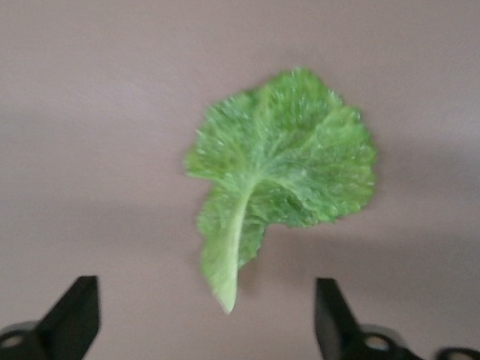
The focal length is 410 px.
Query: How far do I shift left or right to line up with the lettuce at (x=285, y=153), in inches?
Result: It comes to 1.9 in to the right.
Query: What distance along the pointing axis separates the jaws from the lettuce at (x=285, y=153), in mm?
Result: The lettuce at (x=285, y=153): 123 mm.
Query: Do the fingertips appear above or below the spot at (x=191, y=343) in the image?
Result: In the image, the fingertips are above the spot at (x=191, y=343).
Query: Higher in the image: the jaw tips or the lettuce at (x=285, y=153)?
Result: In the image, the lettuce at (x=285, y=153) appears higher than the jaw tips.
